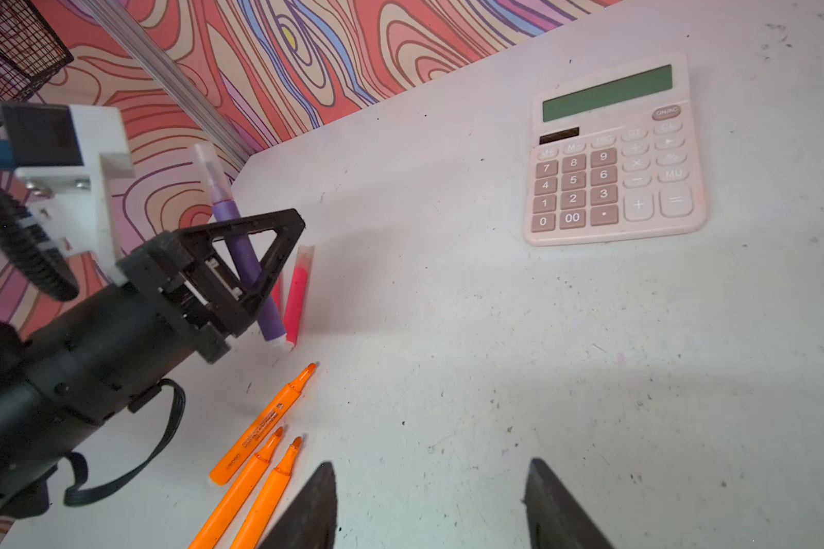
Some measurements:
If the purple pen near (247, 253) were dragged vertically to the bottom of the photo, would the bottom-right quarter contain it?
no
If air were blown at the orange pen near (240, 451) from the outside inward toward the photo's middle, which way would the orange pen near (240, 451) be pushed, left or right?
right
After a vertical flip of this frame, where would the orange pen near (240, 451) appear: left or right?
left
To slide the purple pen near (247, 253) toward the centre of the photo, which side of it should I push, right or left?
left
